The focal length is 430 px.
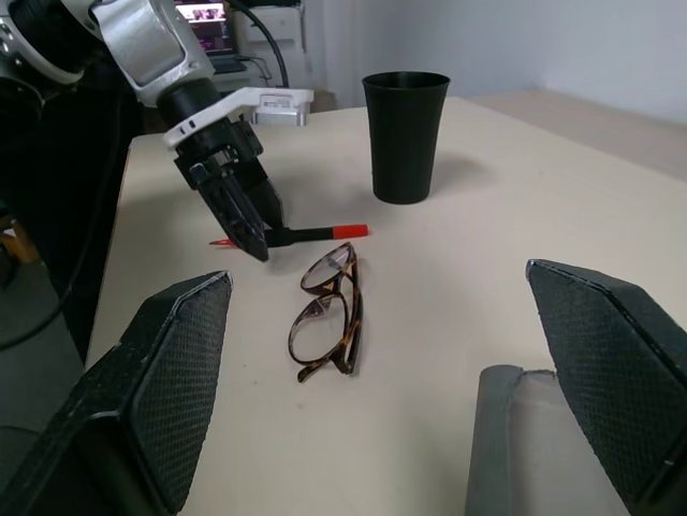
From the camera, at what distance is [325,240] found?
1.263ft

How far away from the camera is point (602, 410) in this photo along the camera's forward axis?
74mm

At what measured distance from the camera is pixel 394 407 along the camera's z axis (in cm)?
23.5

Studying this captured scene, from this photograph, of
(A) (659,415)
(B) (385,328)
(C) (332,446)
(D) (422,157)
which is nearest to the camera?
(A) (659,415)

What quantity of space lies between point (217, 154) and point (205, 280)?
24.4 centimetres

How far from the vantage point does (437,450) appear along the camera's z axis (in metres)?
0.21

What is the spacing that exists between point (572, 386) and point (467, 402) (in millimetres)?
163

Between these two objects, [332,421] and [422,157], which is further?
[422,157]

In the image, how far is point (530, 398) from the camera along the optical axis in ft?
0.67

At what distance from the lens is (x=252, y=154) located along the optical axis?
328 millimetres

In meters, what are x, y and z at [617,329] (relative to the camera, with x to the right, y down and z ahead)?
(0.046, 0.012, 0.070)

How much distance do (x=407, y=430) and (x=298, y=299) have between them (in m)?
0.13

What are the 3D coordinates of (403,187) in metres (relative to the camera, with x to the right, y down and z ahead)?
(0.063, -0.069, 0.418)

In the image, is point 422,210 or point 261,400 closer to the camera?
point 261,400

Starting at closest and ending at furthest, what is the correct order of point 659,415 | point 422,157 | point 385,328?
1. point 659,415
2. point 385,328
3. point 422,157

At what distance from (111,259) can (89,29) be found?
0.608ft

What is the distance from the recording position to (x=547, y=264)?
96mm

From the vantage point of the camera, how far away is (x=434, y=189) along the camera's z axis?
462 mm

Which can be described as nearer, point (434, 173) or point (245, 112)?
point (245, 112)

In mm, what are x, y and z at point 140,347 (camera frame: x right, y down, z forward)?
(-31, 14, 65)

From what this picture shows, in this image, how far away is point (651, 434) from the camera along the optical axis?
0.205ft

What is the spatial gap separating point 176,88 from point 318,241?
0.17 metres

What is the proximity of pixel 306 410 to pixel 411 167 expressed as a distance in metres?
0.26
